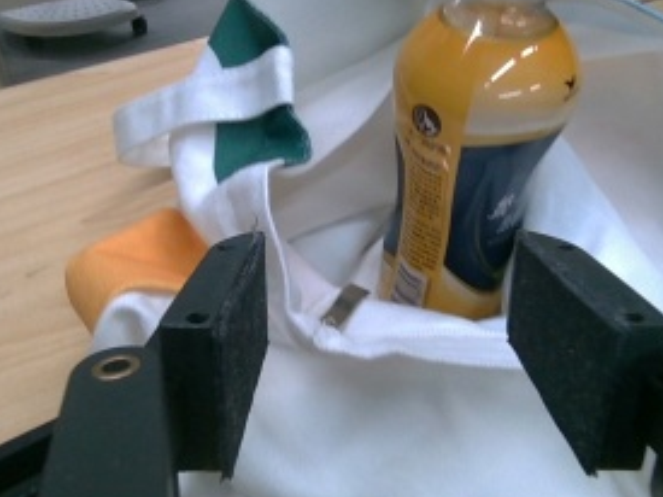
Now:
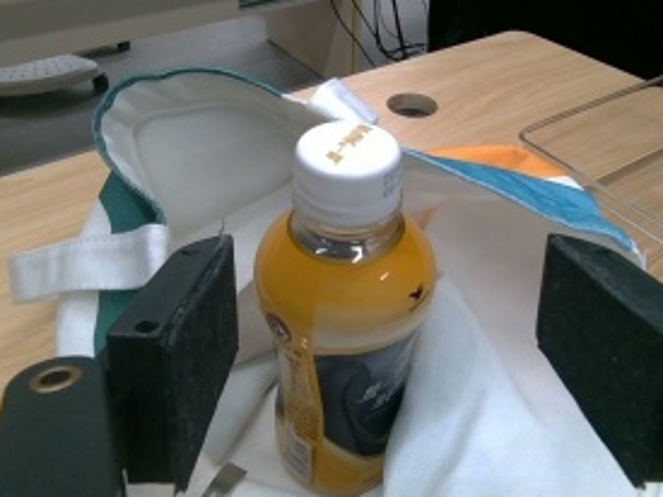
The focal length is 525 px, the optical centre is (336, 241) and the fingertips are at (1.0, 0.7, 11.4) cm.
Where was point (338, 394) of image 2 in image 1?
[472, 202]
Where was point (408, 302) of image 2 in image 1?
[563, 90]
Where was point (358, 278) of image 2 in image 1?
[516, 55]
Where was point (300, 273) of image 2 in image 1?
[456, 53]
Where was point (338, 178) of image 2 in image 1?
out of view
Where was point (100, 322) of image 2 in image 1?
[217, 157]
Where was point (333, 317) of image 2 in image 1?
[490, 97]
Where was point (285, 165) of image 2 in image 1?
[401, 16]
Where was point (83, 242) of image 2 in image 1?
[200, 78]
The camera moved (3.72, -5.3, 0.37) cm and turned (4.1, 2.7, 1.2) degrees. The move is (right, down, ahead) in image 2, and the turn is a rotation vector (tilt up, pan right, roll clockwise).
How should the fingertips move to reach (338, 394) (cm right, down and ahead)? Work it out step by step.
Same point in image 1: (472, 202)
Lens distortion: small
Corrected for the turn = (472, 202) rotated by (-4.1, -2.7, -1.2) degrees = (445, 237)
Disparity in y = 237 - 394 = -157 px
Pixels from centre = 237 - 241 = -4 px
Depth = (focal length · move down - pixels from centre · move ahead) / disparity = (525 · (-5.3) - (-4) · 0.37) / (-157) = (-2782.5 - (-1.48)) / (-157) = -2781.02 / (-157) = 17.7 cm
Right of the camera = (x - centre x) · depth / focal length = (338 - 336) · 17.7 / 525 = 0.1 cm
Down from the camera = (y - centre y) · depth / focal length = (394 - 241) · 17.7 / 525 = 5.2 cm
From the fingertips = (right, down, depth) - fingertips = (0.1, 5.2, 17.7) - (1.0, 0.7, 11.4) = (-0.9, 4.5, 6.3) cm
Would the fingertips close on that exact spot? no
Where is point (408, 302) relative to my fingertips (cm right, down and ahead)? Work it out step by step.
Same point in image 1: (563, 90)
Lens distortion: small
Corrected for the turn = (563, 90) rotated by (-4.1, -2.7, -1.2) degrees = (528, 128)
Disparity in y = 128 - 302 = -174 px
Pixels from centre = 128 - 241 = -113 px
Depth = (focal length · move down - pixels from centre · move ahead) / disparity = (525 · (-5.3) - (-113) · 0.37) / (-174) = (-2782.5 - (-41.81)) / (-174) = -2740.69 / (-174) = 15.8 cm
Right of the camera = (x - centre x) · depth / focal length = (408 - 336) · 15.8 / 525 = 2.2 cm
Down from the camera = (y - centre y) · depth / focal length = (302 - 241) · 15.8 / 525 = 1.8 cm
From the fingertips = (right, down, depth) - fingertips = (2.2, 1.8, 15.8) - (1.0, 0.7, 11.4) = (1.2, 1.1, 4.4) cm
Would the fingertips close on that exact spot? no
